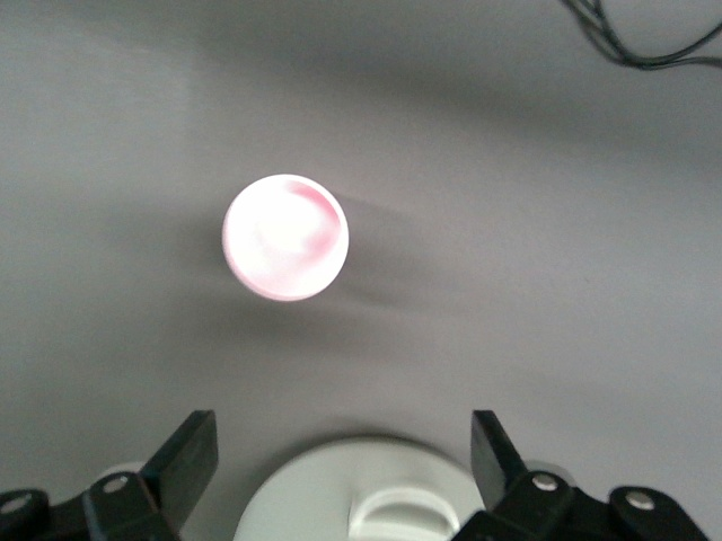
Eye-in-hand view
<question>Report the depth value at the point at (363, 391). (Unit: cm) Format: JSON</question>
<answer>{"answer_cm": 38.3}</answer>
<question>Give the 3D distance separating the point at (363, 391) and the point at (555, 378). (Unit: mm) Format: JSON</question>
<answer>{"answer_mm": 167}</answer>
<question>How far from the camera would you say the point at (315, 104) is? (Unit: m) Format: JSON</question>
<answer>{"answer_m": 0.330}</answer>
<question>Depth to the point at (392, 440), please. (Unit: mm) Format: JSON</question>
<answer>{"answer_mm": 390}</answer>
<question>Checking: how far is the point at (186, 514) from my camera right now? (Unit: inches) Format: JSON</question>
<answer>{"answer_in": 5.0}</answer>
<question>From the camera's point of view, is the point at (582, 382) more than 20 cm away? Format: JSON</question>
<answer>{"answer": true}</answer>
